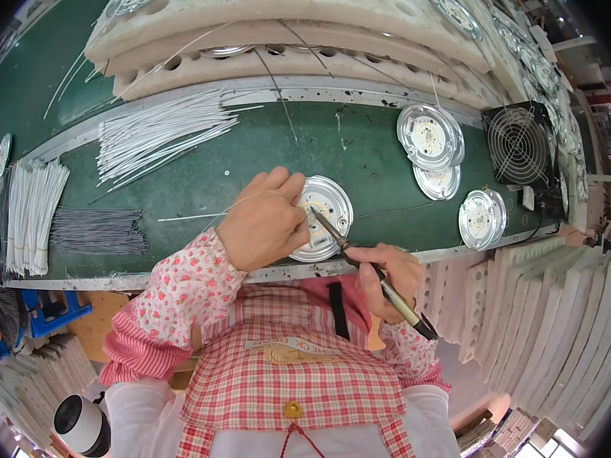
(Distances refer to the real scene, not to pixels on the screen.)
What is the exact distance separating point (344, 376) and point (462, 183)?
0.356 metres

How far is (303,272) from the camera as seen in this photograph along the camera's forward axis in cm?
30.0

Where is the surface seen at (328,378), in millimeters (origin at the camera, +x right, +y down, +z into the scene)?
(25, 153, 205)

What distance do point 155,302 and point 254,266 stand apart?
0.382 feet

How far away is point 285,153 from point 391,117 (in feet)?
0.553

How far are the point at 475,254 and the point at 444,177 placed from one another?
48.4 centimetres

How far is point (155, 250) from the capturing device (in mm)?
263

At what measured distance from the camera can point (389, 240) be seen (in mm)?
319

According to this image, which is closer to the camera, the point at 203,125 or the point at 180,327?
the point at 180,327

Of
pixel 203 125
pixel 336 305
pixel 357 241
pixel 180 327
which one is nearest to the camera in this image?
pixel 180 327

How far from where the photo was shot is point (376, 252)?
22.6 cm

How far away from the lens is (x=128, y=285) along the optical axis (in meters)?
0.256

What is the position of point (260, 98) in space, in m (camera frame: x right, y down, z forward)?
(-0.057, -0.171, 0.268)

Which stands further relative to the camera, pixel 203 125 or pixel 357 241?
pixel 357 241

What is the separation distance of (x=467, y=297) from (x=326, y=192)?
60.1cm

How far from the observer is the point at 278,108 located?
0.909 ft

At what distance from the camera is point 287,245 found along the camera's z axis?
251mm

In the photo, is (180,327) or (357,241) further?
(357,241)

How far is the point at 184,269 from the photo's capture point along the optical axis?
19.1cm

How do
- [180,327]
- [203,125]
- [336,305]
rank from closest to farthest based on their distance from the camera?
[180,327] → [203,125] → [336,305]

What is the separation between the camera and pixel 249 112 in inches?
10.63

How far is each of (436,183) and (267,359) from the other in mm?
343

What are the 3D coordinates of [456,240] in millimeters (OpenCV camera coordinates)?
(263, 17, 347)
